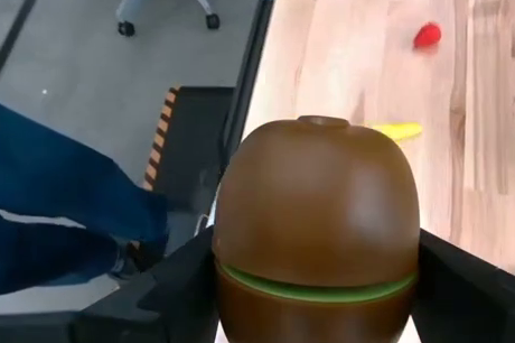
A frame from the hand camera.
[request] Looking at the image, how far left or right of the fingertips is the brown kiwi at (314,246)? Give it in millimeters. Use signs: + is right.
[reply] -4
